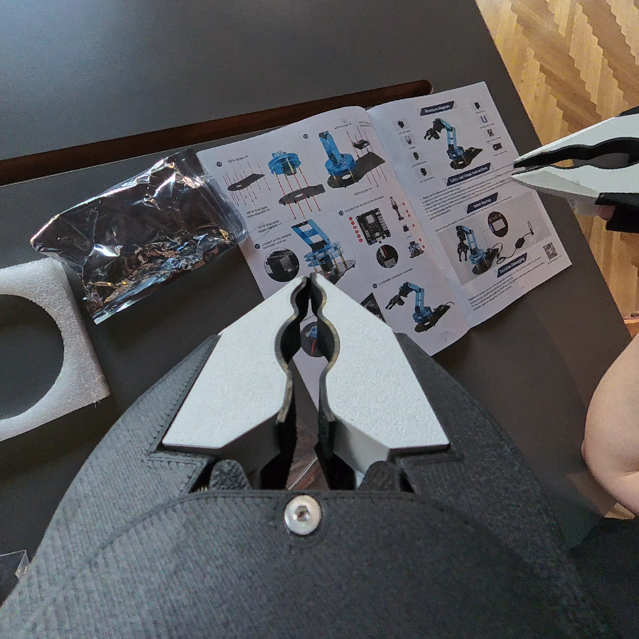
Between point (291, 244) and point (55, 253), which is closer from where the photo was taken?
point (55, 253)

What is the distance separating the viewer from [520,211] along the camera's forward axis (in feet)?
1.35

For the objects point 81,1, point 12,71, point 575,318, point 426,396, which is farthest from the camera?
point 575,318

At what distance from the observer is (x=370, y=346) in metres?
0.09

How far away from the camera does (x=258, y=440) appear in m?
0.07

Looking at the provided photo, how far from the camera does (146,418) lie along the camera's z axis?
71mm

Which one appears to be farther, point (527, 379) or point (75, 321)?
point (527, 379)

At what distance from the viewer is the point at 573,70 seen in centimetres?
228.3

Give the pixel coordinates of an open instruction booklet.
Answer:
[381, 218]

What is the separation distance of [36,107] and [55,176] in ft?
0.21

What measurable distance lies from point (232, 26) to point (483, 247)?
38.0 cm

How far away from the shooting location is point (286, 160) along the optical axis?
1.000 feet

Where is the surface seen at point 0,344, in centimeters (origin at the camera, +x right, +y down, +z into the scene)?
(-24.0, 1.8, 22.1)

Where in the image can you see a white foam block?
(77,335)

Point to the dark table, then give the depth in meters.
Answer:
(225, 43), 0.300 meters

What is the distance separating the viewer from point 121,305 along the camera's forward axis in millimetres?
240

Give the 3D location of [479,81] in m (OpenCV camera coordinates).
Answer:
(0.224, -0.335, 0.414)

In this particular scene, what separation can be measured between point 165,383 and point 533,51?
3286 mm

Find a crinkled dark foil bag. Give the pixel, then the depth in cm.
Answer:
(139, 237), 24.0 cm

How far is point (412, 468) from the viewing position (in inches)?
2.46
